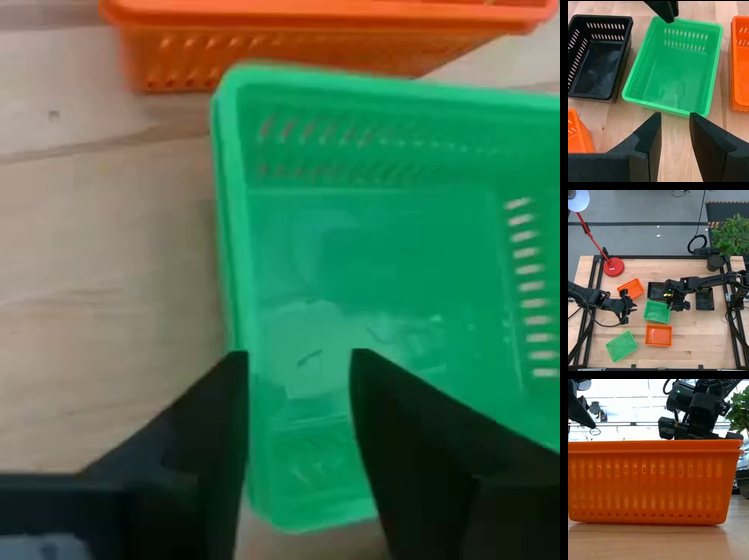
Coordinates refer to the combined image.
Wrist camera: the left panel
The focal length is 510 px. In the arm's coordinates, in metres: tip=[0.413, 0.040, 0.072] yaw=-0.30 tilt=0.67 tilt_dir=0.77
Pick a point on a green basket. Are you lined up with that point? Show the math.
Green basket: at (433, 266)
Spot straight below the gripper: (213, 379)
Gap right in the image ≈ 0.086 m
Gap up in the image ≈ 0.044 m
Image right, in the arm's axes = (cos(yaw), sin(yaw)) = (cos(-0.30), sin(-0.30)) = (0.955, -0.296)
Image up, in the arm's axes = (-sin(yaw), cos(yaw)) = (0.296, 0.955)
Move = gap right · image right + gap up · image up = 0.086 · (0.955, -0.296) + 0.044 · (0.296, 0.955) = (0.095, 0.017) m
Goal = tip + move = (0.413, 0.040) + (0.095, 0.017) = (0.508, 0.057) m
Distance to move = √(0.095² + 0.017²) = 0.097 m
Lined up (within 0.02 m)? 0.097 ≥ 0.02, so no
